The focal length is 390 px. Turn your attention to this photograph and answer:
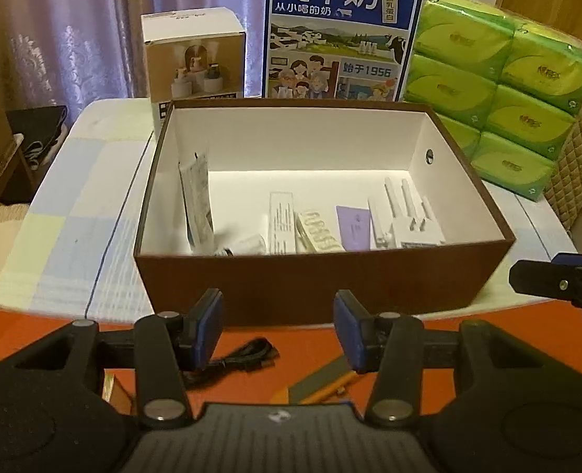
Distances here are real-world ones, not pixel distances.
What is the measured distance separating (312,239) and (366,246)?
0.068 metres

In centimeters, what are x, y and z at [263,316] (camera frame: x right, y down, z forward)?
(-2.6, 7.6, 36.5)

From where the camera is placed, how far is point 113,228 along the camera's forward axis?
0.447 meters

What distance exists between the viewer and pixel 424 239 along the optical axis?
431mm

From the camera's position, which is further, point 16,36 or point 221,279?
point 16,36

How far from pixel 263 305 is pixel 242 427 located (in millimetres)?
291

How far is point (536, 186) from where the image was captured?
0.522 meters

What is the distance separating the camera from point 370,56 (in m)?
0.537

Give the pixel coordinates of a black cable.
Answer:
(245,354)

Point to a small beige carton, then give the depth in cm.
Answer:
(195, 52), 44.1 cm

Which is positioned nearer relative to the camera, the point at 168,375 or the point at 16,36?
the point at 168,375

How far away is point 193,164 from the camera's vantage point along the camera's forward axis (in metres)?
0.337

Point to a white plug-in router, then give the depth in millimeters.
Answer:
[403,221], 447 millimeters

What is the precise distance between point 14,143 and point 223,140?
1.020 meters

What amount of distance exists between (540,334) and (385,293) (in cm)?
22.4

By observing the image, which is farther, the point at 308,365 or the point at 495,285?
the point at 495,285

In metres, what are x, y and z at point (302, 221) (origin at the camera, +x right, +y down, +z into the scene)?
(0.013, -0.016, 0.421)

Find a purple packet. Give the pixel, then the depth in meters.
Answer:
(353, 227), 0.454 meters

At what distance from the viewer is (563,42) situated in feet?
1.234

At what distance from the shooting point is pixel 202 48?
44.1 centimetres

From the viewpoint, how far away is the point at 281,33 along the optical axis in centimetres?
51.5

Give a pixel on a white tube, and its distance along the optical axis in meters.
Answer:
(195, 206), 0.369 meters

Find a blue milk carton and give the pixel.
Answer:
(341, 30)
